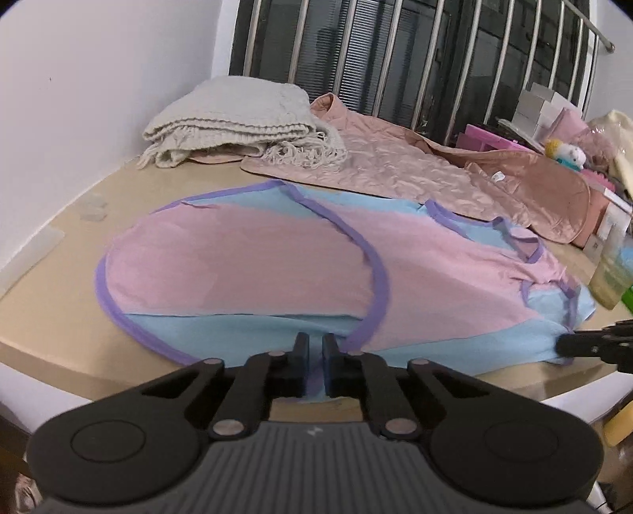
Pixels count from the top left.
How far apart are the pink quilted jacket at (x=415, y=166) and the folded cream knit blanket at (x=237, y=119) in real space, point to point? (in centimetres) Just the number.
38.4

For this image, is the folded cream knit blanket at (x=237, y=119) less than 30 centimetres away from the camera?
no

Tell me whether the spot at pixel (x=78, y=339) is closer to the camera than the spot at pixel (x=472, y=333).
yes

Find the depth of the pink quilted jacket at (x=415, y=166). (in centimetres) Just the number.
59.1

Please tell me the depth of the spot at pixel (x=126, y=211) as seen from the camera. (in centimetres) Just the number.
27.8

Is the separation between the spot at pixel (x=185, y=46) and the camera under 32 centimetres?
no

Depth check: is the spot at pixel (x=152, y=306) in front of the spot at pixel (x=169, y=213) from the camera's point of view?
yes

